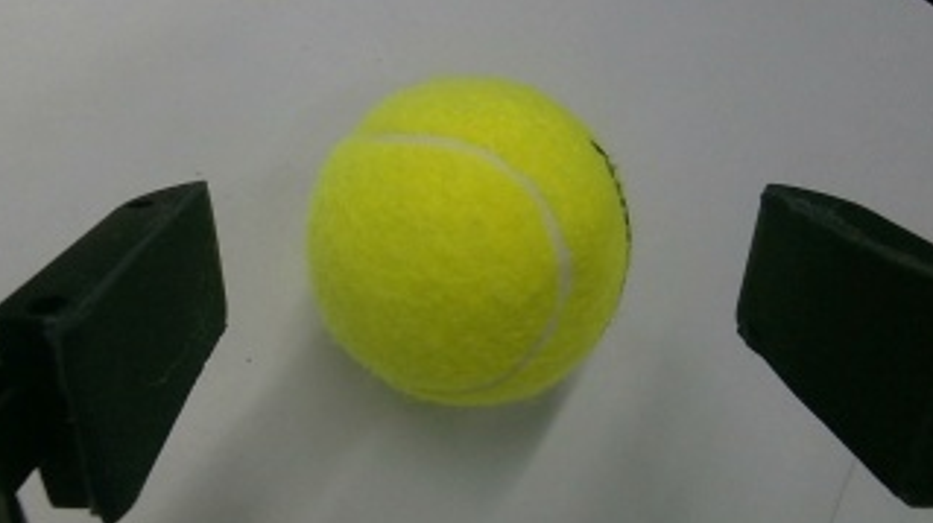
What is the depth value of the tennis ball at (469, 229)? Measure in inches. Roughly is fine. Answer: 4 inches
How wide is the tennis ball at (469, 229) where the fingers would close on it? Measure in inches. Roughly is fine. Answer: 2 inches
